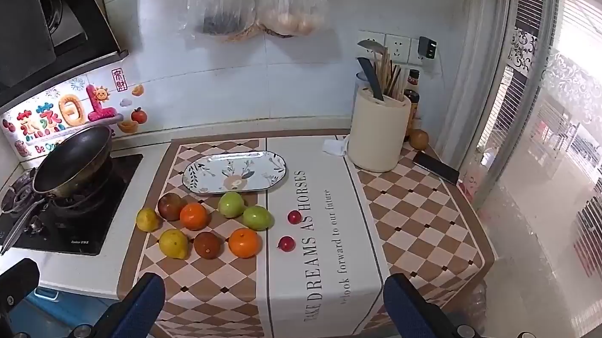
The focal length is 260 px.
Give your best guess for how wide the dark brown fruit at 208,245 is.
2.2 inches
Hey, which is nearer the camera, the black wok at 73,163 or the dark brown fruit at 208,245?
the dark brown fruit
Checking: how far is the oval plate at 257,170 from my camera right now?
27.8 inches
